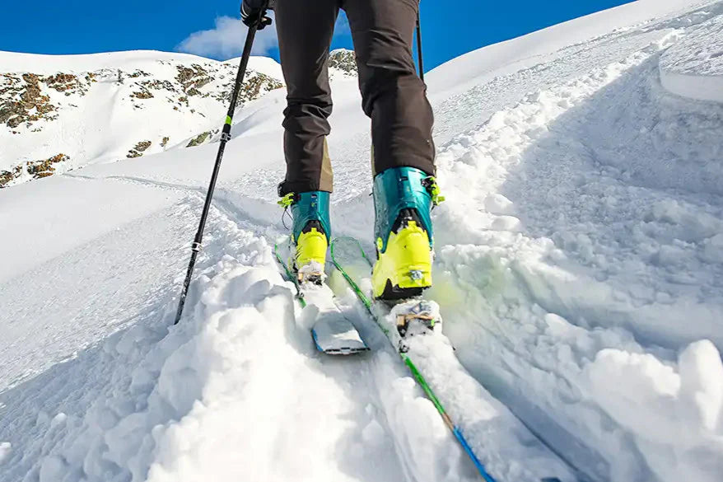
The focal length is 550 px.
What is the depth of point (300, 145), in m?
1.517
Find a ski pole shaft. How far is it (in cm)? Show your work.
Pixel: (217, 164)
Opposite edges: (175, 322), (264, 8)
Size in pixels = sqrt((264 - 175)^2 + (322 - 8)^2) = 326 px
Real size: about 103.2 cm
Distance from the camera = focal length * real size / size in pixels = 550 * 103.2 / 326 = 174.1 cm
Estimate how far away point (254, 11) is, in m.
1.697
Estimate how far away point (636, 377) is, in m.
0.805
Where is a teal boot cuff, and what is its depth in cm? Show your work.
Pixel: (400, 198)
Opposite edges: (384, 251), (410, 167)
Size in pixels = sqrt((410 - 384)^2 + (251 - 167)^2) = 88 px
Real size: about 19.1 cm
Distance from the camera = focal length * real size / size in pixels = 550 * 19.1 / 88 = 119.4 cm
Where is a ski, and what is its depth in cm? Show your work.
Pixel: (404, 332)
Opposite edges: (345, 236), (495, 480)
Size in pixels = sqrt((495 - 345)^2 + (480 - 236)^2) = 286 px
Real size: about 58.4 cm
Distance from the camera = focal length * real size / size in pixels = 550 * 58.4 / 286 = 112.3 cm
